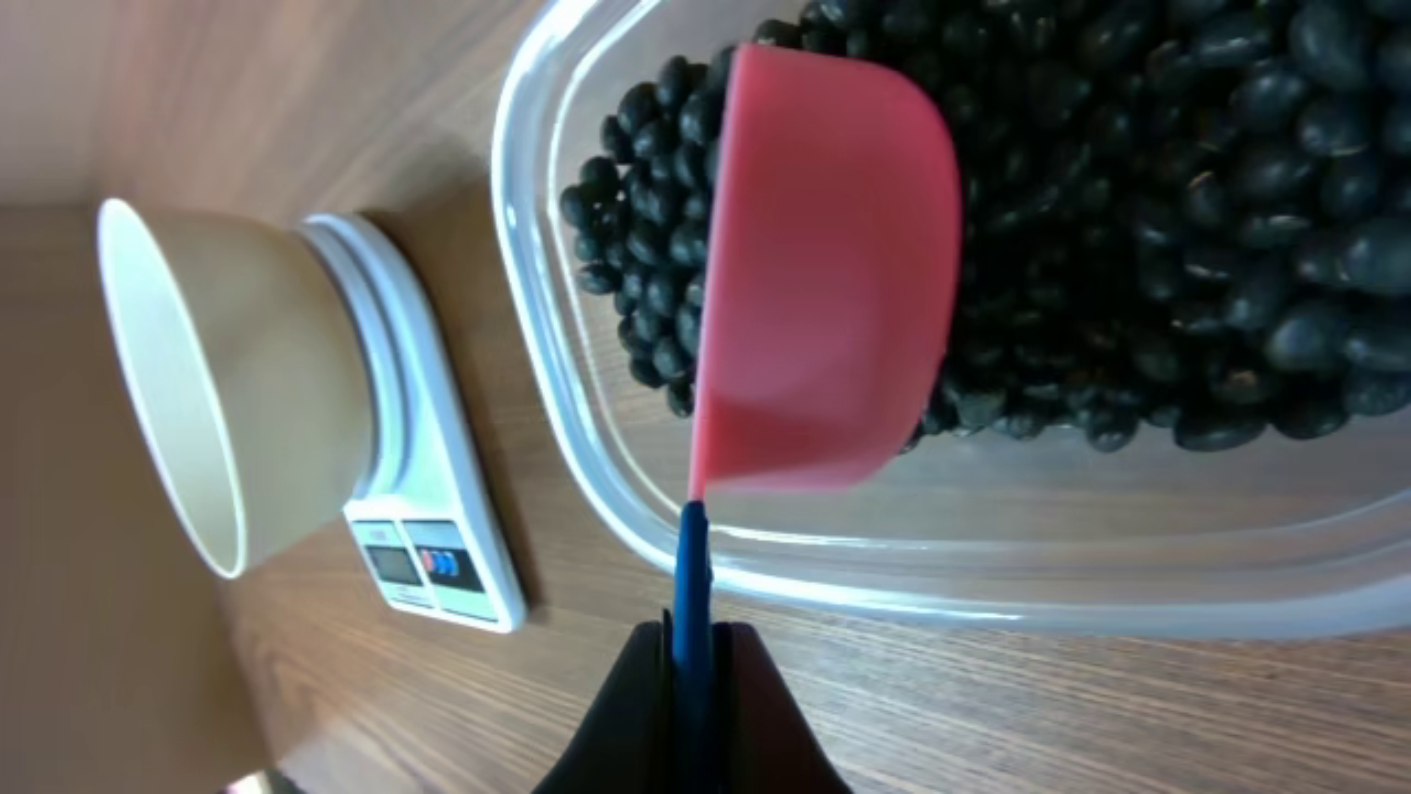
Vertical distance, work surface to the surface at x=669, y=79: 5.7 cm
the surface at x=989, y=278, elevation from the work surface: 2.7 cm
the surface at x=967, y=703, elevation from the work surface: 0.0 cm
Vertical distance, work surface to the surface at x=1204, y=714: 0.0 cm
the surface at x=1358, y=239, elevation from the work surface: 4.7 cm
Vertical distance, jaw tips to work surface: 10.7 cm
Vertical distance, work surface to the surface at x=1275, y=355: 4.5 cm
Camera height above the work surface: 16.5 cm
